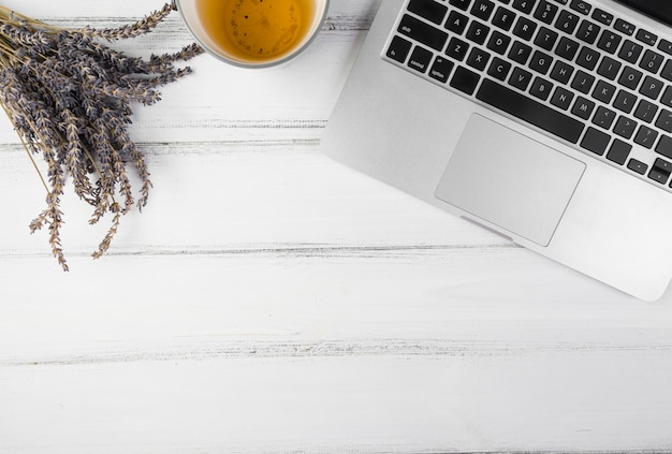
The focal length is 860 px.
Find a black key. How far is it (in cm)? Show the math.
Position in the image: (530, 111)
Opposite edges: (480, 88), (580, 134)
Size in the image = √((580 - 480)² + (134 - 88)²) = 110 px
Real size ≈ 9.2 cm
Distance = focal length × real size / size in the image = 860 × 9.2 / 110 = 71.9 cm
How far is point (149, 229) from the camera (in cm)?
76.6
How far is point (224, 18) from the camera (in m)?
0.711
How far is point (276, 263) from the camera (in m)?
0.769
